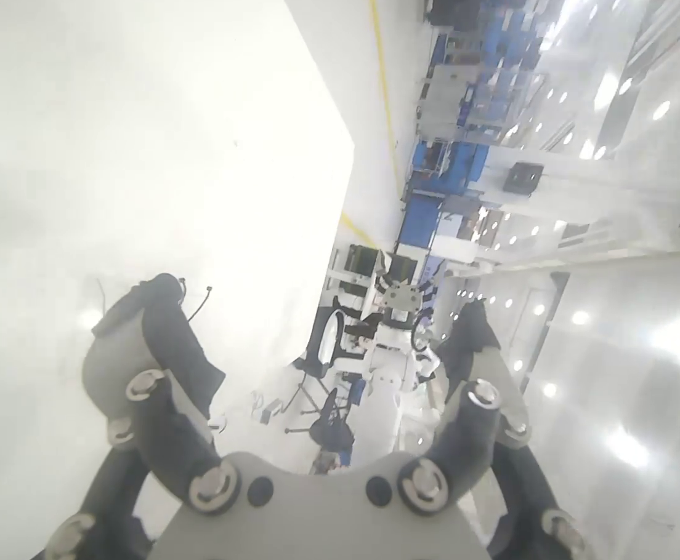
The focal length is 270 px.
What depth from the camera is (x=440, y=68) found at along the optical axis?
14.923ft

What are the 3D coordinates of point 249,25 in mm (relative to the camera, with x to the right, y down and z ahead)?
(-102, -279, 316)

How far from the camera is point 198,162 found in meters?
0.292

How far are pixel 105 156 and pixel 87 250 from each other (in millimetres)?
74

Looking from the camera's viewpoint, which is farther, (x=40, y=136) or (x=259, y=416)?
(x=259, y=416)

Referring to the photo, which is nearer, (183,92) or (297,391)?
(183,92)

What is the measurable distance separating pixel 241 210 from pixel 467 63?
5.616 metres

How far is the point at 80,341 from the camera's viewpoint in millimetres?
213

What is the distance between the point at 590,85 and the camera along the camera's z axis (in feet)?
15.119

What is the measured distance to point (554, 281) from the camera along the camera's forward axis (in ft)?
18.088

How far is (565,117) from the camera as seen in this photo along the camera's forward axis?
4.810m

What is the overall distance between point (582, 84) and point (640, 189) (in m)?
1.886

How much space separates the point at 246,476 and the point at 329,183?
2.140 ft

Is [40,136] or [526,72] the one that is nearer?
[40,136]

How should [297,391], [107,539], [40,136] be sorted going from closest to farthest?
[107,539] < [40,136] < [297,391]

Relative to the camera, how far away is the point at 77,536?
0.055 meters

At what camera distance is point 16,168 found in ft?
0.528

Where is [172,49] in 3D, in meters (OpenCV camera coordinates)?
(-0.144, -0.196, 0.241)

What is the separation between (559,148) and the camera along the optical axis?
4.962 metres

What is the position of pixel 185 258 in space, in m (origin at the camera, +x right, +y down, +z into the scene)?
(-0.174, -0.022, 0.300)

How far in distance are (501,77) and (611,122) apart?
1.814 meters

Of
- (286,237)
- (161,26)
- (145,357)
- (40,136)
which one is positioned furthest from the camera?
(286,237)

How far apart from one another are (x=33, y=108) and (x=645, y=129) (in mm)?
6196
